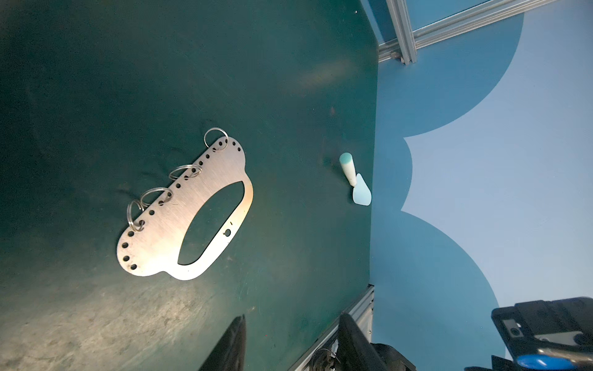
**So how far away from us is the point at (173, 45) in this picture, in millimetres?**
175 millimetres

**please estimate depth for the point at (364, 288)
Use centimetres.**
63.3 centimetres

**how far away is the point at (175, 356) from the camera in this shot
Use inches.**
7.4 inches

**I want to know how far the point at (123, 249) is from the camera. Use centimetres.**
15.4 centimetres

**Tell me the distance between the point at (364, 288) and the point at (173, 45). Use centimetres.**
66.7 centimetres

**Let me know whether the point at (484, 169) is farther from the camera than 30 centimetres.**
yes

